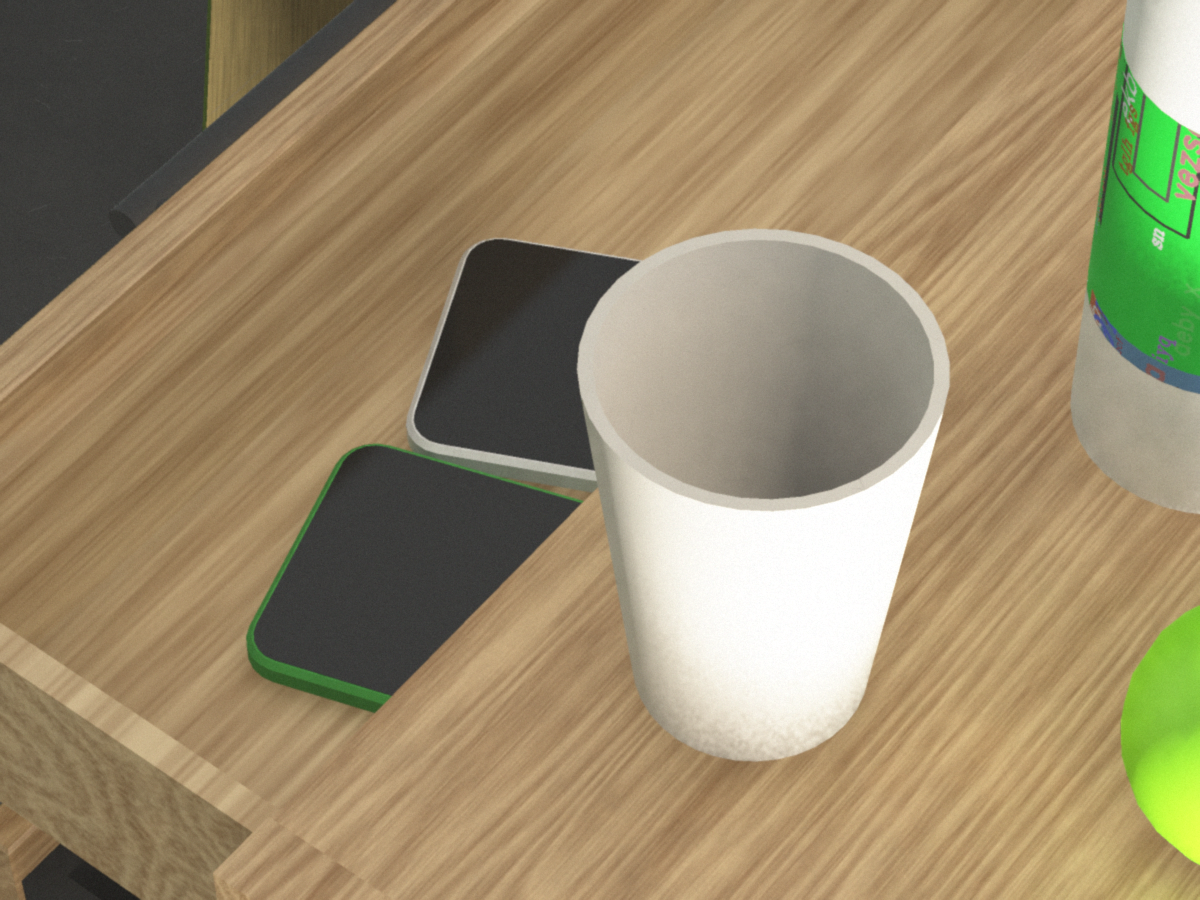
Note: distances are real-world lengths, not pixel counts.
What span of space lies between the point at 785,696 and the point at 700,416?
0.06 m

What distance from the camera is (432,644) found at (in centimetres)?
91.4

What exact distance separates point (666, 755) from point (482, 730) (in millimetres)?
39

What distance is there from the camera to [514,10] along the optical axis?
3.197 ft

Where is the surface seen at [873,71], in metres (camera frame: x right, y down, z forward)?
(0.077, -0.107, 1.050)

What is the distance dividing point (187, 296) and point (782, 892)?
0.790 ft

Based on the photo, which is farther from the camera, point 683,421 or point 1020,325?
point 1020,325

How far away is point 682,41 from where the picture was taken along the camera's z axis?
1058mm

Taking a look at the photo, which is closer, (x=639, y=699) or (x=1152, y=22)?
(x=1152, y=22)

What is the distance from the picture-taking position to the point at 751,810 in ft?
2.54

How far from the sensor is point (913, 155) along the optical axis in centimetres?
102.9

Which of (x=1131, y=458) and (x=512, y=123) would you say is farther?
(x=512, y=123)

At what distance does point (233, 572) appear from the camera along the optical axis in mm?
939

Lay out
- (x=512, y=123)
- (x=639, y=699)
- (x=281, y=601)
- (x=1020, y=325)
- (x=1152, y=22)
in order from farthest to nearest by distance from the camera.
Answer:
(x=512, y=123) > (x=281, y=601) > (x=1020, y=325) > (x=639, y=699) > (x=1152, y=22)

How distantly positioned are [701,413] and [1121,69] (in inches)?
4.37

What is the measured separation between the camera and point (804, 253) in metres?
0.74

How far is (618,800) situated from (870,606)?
0.234 feet

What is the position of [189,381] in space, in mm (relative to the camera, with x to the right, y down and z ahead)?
(-102, -17, 924)

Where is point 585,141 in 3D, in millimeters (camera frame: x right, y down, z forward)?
(-4, -86, 1033)

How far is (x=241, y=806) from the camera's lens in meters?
0.82

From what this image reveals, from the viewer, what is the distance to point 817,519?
704 mm

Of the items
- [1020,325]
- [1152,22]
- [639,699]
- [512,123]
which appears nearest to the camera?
[1152,22]

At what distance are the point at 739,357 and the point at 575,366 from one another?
0.683 feet
